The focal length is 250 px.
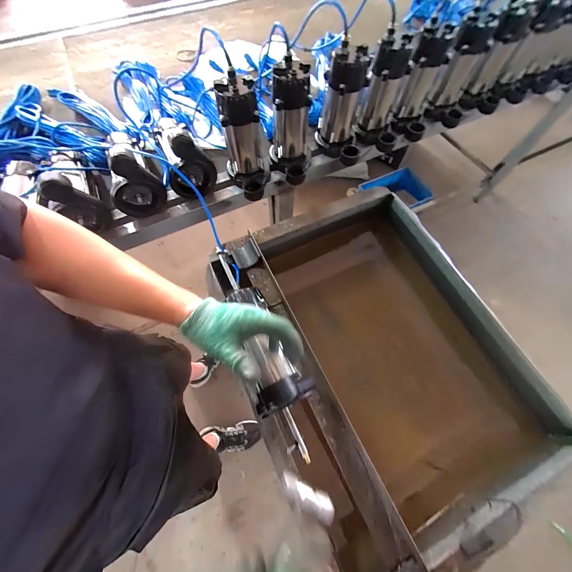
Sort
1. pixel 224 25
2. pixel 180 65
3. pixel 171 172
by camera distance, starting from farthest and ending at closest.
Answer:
pixel 224 25 → pixel 180 65 → pixel 171 172

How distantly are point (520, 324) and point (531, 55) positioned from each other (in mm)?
1395

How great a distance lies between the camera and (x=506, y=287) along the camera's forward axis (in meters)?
1.693

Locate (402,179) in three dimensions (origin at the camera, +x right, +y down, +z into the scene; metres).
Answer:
(0.768, -0.707, 1.659)

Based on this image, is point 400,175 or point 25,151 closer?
point 25,151

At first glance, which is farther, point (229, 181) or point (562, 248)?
point (562, 248)

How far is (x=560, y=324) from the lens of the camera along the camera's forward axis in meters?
1.453

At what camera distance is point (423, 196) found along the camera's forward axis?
1.636 metres

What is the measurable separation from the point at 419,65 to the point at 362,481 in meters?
1.017

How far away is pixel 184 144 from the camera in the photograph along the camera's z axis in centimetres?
58.8

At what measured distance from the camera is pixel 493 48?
738mm

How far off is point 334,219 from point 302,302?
11.46 inches

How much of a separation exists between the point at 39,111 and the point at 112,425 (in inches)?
40.38

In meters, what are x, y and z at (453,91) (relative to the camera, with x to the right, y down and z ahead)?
(0.550, -0.638, 0.824)

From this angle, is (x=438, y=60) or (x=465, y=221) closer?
(x=438, y=60)

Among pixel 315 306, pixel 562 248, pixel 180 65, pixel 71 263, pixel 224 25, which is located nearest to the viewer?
pixel 71 263

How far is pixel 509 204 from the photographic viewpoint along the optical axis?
1.693 metres

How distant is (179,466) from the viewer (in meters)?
0.489

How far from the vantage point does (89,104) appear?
79.7 cm

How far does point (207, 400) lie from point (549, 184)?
2.482m

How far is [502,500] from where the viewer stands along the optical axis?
18.03 inches

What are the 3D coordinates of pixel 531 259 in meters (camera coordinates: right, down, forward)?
(1.598, -0.171, 1.636)

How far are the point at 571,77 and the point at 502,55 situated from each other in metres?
0.511
